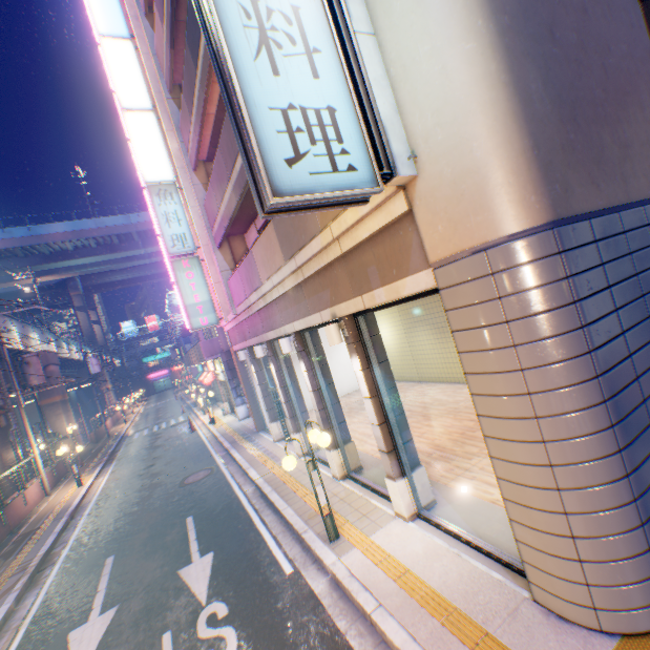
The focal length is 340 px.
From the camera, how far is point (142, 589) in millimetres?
7463

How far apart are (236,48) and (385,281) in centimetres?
332

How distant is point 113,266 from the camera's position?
54197 mm

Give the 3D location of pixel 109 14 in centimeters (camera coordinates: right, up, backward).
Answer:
(-986, 1425, -1551)

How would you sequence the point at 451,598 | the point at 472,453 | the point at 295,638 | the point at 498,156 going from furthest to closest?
the point at 472,453 > the point at 295,638 > the point at 451,598 > the point at 498,156

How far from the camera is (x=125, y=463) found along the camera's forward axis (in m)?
20.0

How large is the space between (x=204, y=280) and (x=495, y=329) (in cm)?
1433

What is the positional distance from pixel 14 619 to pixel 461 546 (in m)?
10.2

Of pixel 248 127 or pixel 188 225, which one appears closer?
pixel 248 127

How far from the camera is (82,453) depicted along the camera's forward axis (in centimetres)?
2630

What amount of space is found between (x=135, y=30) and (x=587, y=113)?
740 inches

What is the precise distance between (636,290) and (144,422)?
135ft

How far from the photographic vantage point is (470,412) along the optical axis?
11067 mm

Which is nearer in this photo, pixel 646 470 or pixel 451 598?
pixel 646 470

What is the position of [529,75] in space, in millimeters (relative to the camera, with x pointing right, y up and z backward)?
(2310, 2819, -3774)

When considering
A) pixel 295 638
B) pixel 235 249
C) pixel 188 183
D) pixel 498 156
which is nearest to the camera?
pixel 498 156

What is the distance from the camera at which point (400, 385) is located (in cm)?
1731

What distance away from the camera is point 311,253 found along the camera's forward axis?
6.62 m

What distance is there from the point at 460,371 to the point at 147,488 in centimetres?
1412

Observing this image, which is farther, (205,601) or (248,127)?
(205,601)

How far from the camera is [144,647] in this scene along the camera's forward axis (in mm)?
5831

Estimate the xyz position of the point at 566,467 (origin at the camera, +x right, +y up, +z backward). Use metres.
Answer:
(2.63, -1.55, -3.63)

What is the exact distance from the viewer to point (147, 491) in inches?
543
